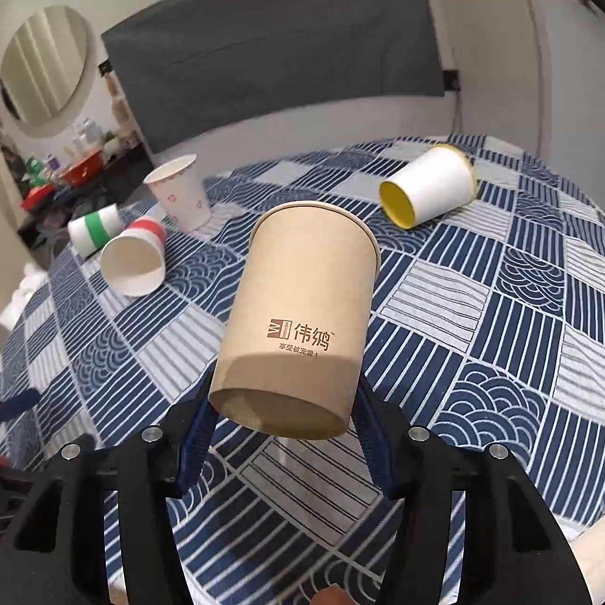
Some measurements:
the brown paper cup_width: 2.0 inches
